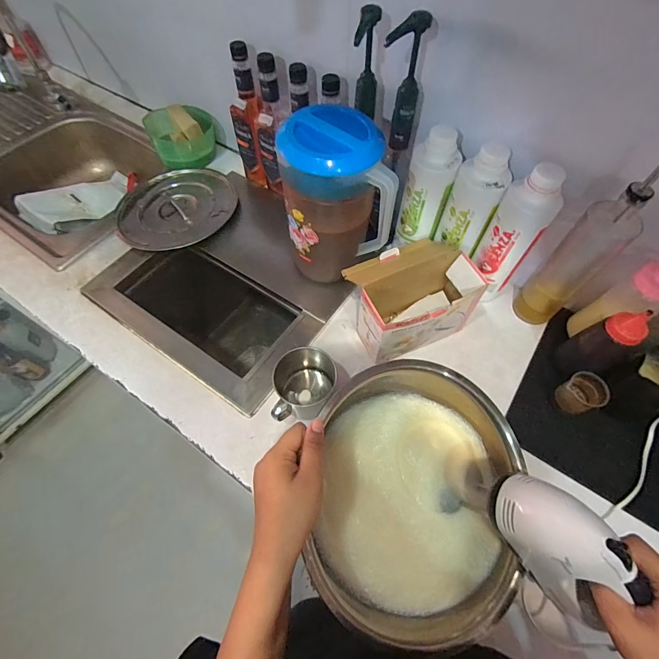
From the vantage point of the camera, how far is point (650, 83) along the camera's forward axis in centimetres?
40.7

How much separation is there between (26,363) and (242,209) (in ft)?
4.071

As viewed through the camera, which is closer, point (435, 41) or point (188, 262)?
point (435, 41)

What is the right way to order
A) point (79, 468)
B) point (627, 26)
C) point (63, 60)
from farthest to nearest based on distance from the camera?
point (79, 468) > point (63, 60) > point (627, 26)

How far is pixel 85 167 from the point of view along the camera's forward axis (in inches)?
41.55

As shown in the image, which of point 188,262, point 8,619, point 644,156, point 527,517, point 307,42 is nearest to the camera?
point 527,517

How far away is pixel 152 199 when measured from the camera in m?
0.799

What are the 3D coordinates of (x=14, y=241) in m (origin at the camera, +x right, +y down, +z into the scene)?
(-0.680, -0.189, 0.760)

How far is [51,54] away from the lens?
1094mm

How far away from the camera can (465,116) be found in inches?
21.28

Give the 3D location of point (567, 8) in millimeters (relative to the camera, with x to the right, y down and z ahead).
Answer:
(275, -370, 407)

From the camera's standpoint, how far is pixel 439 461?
47.0 centimetres

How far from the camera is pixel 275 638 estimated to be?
29.6 cm

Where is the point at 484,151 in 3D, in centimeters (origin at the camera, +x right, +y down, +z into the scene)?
(22.1, -25.4, 50.5)

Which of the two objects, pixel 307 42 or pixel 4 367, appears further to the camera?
pixel 4 367

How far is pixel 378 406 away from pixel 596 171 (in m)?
0.450

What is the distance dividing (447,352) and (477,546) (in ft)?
1.011

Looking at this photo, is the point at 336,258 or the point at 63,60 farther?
the point at 63,60

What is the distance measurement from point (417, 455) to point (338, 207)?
0.375 meters

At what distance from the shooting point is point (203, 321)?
97.7 centimetres

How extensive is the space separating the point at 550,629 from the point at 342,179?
25.58 inches

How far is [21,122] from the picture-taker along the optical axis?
3.220 ft

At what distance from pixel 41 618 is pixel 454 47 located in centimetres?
195.1
